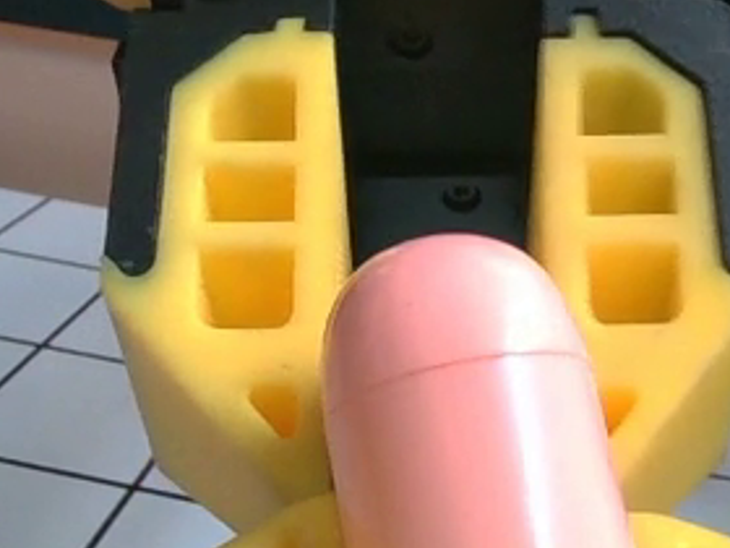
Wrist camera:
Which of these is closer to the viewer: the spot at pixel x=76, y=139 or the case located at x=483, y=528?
The case located at x=483, y=528
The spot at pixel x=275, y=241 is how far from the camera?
Approx. 11.8 centimeters
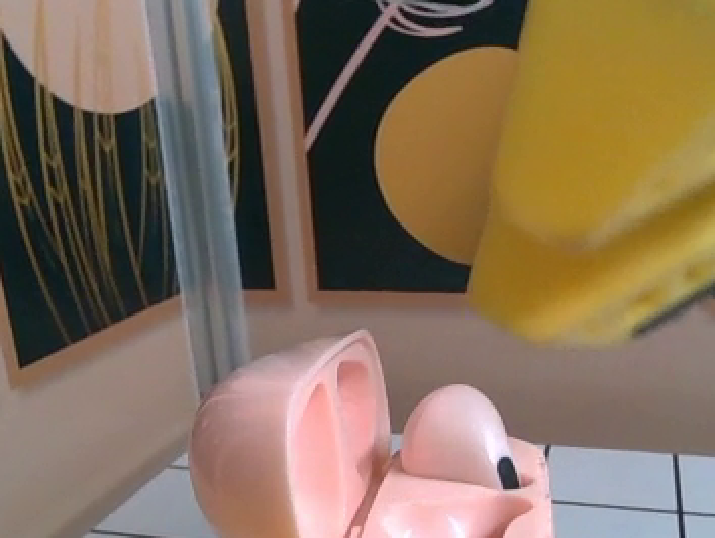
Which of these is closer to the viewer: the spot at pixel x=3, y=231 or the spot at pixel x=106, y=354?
The spot at pixel x=3, y=231
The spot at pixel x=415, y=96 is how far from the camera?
Approx. 68.7 centimeters
